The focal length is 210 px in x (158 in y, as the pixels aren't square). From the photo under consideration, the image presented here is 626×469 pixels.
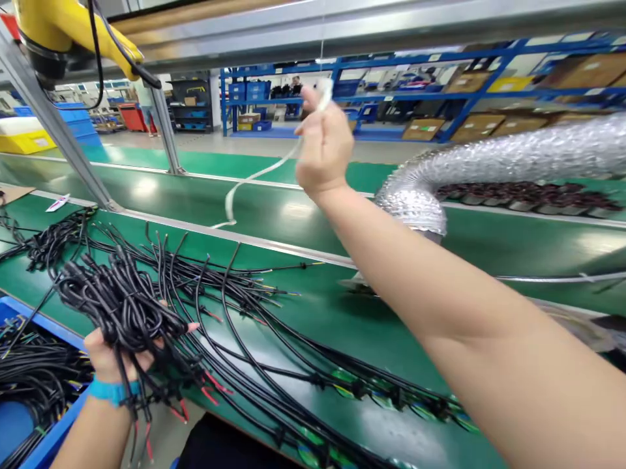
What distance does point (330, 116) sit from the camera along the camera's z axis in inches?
9.30

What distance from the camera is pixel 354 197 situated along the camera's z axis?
27.3cm

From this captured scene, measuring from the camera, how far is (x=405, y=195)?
479 mm

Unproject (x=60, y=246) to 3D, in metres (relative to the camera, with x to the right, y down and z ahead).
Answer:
(-0.625, 0.044, 0.326)

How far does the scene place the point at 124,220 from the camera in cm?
49.0

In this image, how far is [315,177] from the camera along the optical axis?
25.9cm

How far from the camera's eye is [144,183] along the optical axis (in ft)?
2.88

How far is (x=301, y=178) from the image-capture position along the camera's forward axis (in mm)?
256

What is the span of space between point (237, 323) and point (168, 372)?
6.85 inches

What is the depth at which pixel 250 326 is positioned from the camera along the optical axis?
1.259 feet

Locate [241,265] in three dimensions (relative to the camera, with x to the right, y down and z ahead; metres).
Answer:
(-0.201, 0.129, 0.616)

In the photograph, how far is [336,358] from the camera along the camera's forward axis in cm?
36.2

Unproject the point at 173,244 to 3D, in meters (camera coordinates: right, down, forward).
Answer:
(-0.343, 0.036, 0.458)
